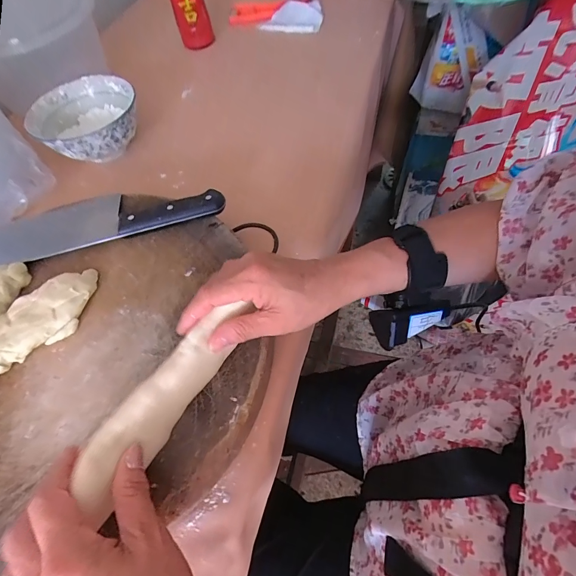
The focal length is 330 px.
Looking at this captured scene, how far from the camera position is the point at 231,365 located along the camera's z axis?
277 millimetres

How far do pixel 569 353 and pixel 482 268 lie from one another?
0.367 ft

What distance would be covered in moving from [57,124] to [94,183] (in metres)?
0.11

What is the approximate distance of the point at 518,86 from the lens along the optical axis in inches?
22.00

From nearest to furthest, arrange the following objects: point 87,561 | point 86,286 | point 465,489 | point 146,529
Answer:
point 87,561 < point 146,529 < point 465,489 < point 86,286

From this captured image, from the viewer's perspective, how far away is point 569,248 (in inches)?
9.05

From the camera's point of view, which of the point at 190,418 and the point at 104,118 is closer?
the point at 190,418

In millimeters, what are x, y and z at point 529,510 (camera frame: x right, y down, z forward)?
(131, 121, 172)

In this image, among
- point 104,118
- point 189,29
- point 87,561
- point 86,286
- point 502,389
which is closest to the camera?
point 87,561

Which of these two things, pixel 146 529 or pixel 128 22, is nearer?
pixel 146 529

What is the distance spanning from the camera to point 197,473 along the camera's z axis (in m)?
0.24

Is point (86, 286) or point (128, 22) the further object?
point (128, 22)

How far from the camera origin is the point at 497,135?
596 millimetres

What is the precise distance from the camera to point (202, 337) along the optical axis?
25.2cm

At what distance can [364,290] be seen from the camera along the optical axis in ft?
0.91

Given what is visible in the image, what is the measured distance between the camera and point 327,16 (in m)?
0.69

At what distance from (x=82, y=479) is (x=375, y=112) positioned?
642mm

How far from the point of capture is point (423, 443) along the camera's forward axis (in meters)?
0.27

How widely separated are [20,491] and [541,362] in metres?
0.38

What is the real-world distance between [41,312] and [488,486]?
1.243 ft

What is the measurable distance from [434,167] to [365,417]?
2.357 feet

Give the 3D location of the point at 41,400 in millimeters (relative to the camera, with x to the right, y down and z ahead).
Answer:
(-206, 95, 279)

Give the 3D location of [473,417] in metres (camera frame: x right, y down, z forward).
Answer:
(0.148, 0.103, 0.257)
